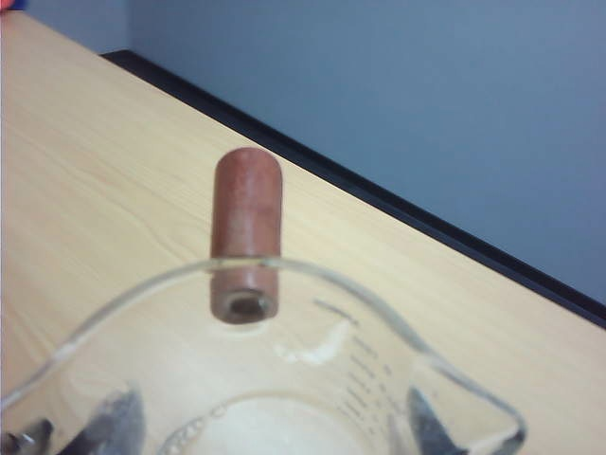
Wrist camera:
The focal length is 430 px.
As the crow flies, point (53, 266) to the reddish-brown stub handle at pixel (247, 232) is 0.342 m.
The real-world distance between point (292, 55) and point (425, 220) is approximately 0.881 m.
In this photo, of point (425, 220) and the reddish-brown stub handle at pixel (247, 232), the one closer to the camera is the reddish-brown stub handle at pixel (247, 232).
